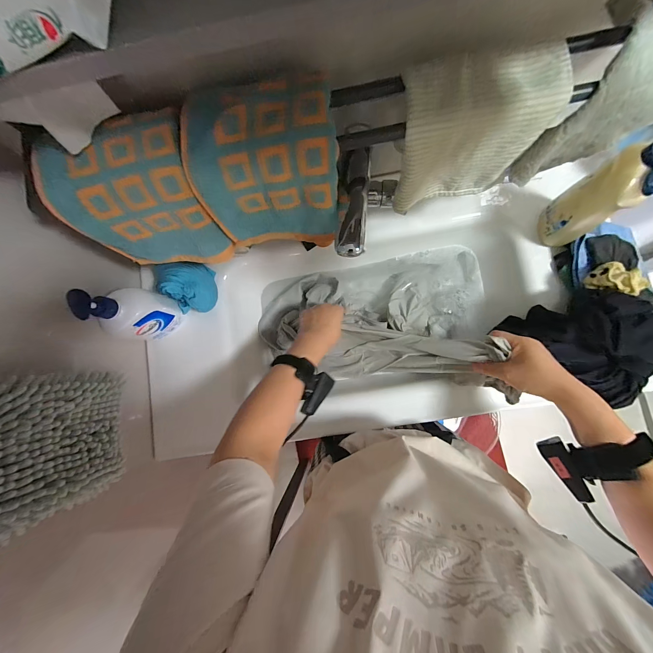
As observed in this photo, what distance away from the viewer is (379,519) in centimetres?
23.6

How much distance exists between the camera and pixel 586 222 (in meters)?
0.421

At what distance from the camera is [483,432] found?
108.0 centimetres

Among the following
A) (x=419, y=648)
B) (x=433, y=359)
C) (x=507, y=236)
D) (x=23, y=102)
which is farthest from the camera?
(x=507, y=236)

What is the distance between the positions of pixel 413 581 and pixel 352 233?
339 millimetres

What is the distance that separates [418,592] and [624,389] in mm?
444

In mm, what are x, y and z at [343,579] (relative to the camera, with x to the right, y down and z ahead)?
(12, 178, 197)

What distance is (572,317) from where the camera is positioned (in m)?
0.427

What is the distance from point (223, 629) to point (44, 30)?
370mm

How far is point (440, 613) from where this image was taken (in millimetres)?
181

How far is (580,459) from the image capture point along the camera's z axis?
1.086ft

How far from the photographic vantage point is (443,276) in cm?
59.7

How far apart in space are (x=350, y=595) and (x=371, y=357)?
397 millimetres

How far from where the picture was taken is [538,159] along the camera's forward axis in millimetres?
340

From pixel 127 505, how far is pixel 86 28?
55.4 centimetres

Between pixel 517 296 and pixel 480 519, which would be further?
pixel 517 296

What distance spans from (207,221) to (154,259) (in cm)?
12.1

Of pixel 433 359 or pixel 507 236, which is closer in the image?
pixel 433 359

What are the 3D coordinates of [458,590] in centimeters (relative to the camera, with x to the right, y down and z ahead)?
(9.0, 18.1, 19.2)

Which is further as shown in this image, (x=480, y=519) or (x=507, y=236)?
(x=507, y=236)

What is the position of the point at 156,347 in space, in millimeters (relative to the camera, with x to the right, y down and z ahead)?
(-339, 41, 557)

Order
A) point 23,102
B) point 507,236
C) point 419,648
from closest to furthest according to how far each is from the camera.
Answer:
point 419,648 < point 23,102 < point 507,236

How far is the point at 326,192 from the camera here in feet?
1.078
